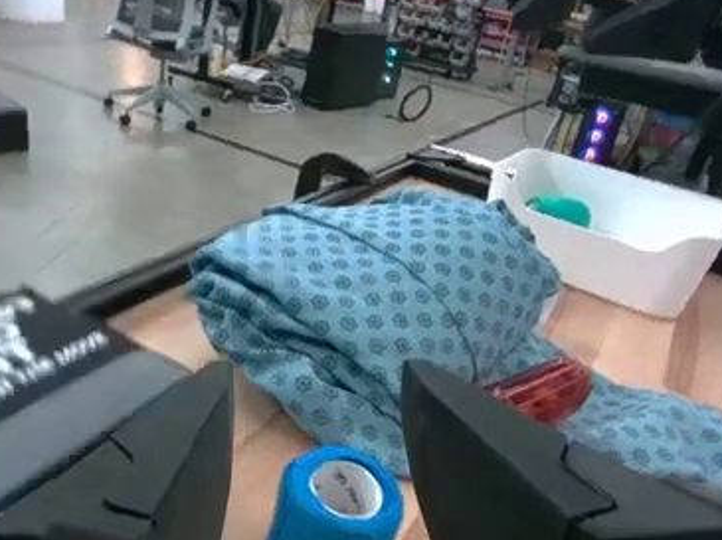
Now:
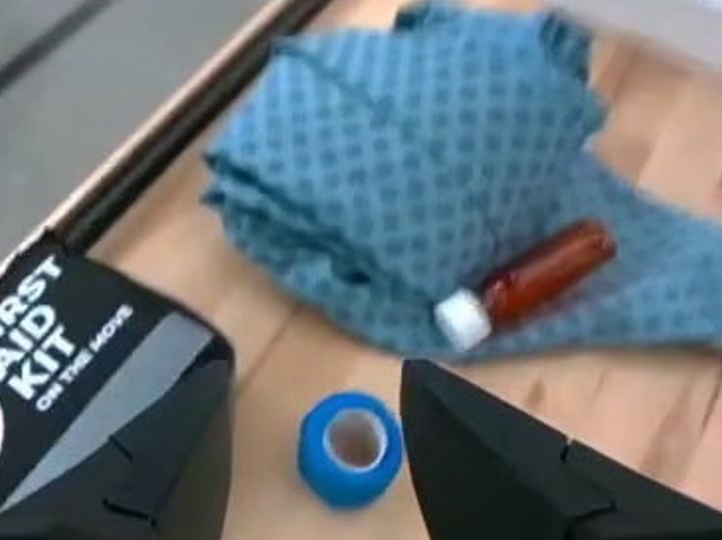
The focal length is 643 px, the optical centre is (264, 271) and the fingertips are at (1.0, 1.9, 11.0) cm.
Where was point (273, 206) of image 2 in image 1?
[259, 299]
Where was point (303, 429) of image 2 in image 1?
[285, 481]
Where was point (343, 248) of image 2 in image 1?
[323, 351]
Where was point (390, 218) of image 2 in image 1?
[374, 318]
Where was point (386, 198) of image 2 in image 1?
[370, 301]
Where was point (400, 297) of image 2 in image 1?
[380, 409]
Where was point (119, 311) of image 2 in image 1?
[92, 335]
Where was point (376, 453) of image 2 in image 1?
[373, 506]
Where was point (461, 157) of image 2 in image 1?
[439, 278]
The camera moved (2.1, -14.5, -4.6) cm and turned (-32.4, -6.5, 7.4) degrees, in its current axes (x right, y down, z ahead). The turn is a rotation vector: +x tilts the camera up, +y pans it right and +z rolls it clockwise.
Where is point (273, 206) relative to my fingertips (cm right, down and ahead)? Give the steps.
In image 1: (259, 299)
Lens distortion: small
Corrected for the turn = (259, 299) rotated by (32.4, 6.5, -7.4) degrees = (317, -104)
Parallax in y = -104 - 206 = -310 px
Pixels from centre = -104 - 271 = -375 px
Depth = (focal length * move down - pixels from centre * move ahead) / parallax = (643 * (-14.5) - (-375) * (-4.6)) / (-310) = (-9323.5 - 1725) / (-310) = -11048.5 / (-310) = 35.6 cm
Right of the camera = (x - centre x) * depth / focal length = (273 - 264) * 35.6 / 643 = 0.5 cm
Down from the camera = (y - centre y) * depth / focal length = (206 - 271) * 35.6 / 643 = -3.6 cm
From the fingertips = (right, down, depth) - fingertips = (0.5, -3.6, 35.6) - (1.0, 1.9, 11.0) = (-0.5, -5.5, 24.6) cm
Between the fingers? no
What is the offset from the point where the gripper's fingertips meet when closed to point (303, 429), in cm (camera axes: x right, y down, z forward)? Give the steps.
In image 1: (285, 481)
Lens distortion: small
Corrected for the turn = (285, 481) rotated by (32.4, 6.5, -7.4) degrees = (362, 98)
Parallax in y = 98 - 429 = -331 px
Pixels from centre = 98 - 271 = -173 px
Depth = (focal length * move down - pixels from centre * move ahead) / parallax = (643 * (-14.5) - (-173) * (-4.6)) / (-331) = (-9323.5 - 795.8) / (-331) = -10119.3 / (-331) = 30.6 cm
Right of the camera = (x - centre x) * depth / focal length = (303 - 264) * 30.6 / 643 = 1.9 cm
Down from the camera = (y - centre y) * depth / focal length = (429 - 271) * 30.6 / 643 = 7.5 cm
From the fingertips = (right, down, depth) - fingertips = (1.9, 7.5, 30.6) - (1.0, 1.9, 11.0) = (0.9, 5.6, 19.6) cm
Between the fingers? no
